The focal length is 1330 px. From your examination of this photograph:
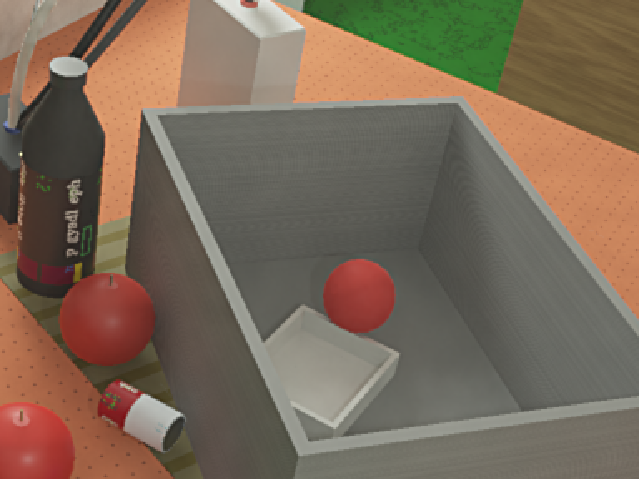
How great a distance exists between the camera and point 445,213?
48.73 inches

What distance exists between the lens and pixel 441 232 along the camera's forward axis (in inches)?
49.08

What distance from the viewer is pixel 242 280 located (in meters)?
1.210

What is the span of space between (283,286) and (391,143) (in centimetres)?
16.3

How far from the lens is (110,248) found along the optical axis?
121.9 cm

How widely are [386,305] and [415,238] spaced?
188 millimetres

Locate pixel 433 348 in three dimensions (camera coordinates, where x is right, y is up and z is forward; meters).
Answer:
(0.101, -0.097, 1.179)

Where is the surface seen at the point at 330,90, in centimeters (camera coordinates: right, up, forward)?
(1.2, 17.1, 152.7)

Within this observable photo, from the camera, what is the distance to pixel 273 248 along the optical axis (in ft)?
4.042

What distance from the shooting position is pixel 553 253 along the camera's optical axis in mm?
1067

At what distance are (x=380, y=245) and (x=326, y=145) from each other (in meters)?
0.142

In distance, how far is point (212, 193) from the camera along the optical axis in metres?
1.167

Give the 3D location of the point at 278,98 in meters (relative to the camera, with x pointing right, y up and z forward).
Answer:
(-0.041, 0.142, 1.343)

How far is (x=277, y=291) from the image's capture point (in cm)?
120.5

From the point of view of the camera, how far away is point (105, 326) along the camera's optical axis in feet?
3.437
